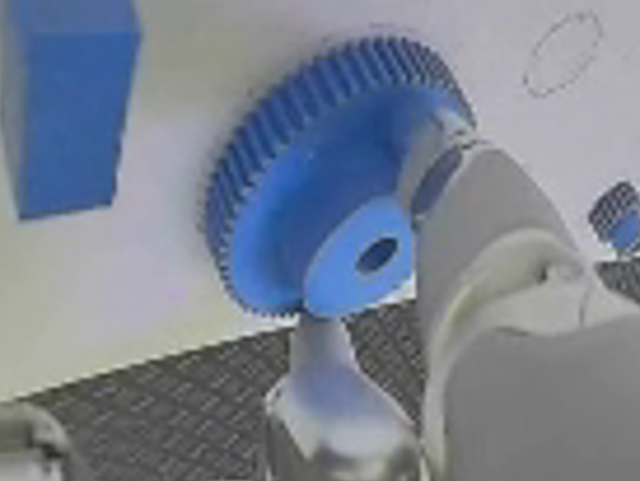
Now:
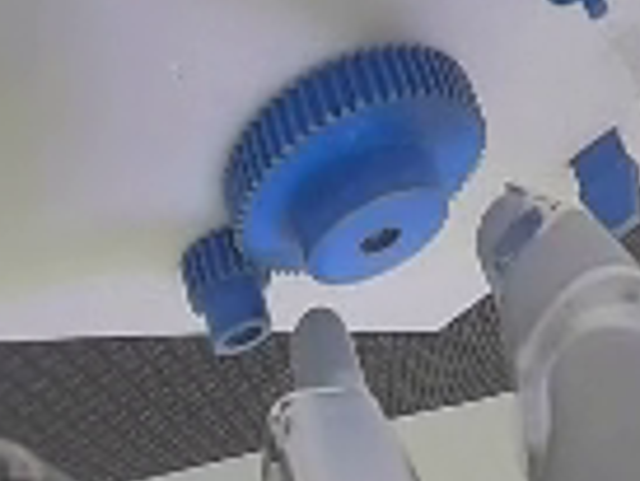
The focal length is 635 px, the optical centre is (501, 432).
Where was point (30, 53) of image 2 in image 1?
[581, 102]
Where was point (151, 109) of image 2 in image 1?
[613, 124]
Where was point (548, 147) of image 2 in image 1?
out of view
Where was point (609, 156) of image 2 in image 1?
out of view
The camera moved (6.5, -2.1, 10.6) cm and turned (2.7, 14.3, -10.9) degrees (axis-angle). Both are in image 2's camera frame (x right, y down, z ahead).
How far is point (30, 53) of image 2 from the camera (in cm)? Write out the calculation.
Same point in image 1: (581, 102)
Lens distortion: too large to triangulate
Estimated depth ≈ 7.5 cm
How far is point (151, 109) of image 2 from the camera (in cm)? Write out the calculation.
Same point in image 1: (613, 124)
Lens distortion: too large to triangulate
Estimated depth ≈ 10.1 cm
